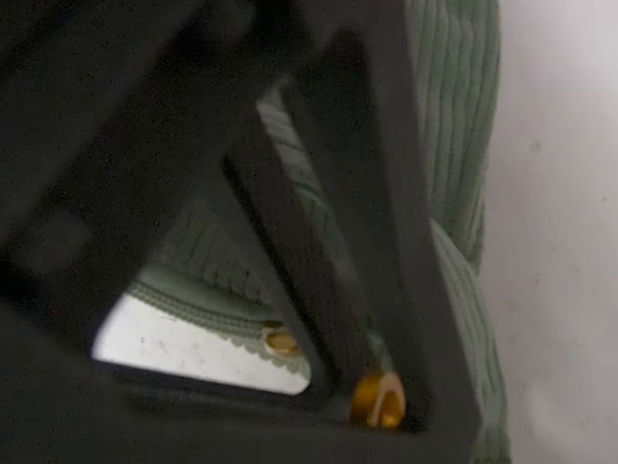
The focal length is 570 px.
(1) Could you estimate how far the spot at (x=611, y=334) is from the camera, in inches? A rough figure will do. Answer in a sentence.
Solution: In this image, the depth of the spot at (x=611, y=334) is roughly 7 in.
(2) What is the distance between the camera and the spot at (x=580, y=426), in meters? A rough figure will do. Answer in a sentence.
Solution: In this image, the depth of the spot at (x=580, y=426) is roughly 0.17 m.
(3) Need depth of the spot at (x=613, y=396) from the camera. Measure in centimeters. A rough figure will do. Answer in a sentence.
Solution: Measured from the camera, the spot at (x=613, y=396) is 18 cm away.
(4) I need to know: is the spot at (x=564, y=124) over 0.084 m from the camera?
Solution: Yep
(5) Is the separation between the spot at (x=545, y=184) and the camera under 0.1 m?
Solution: Nope
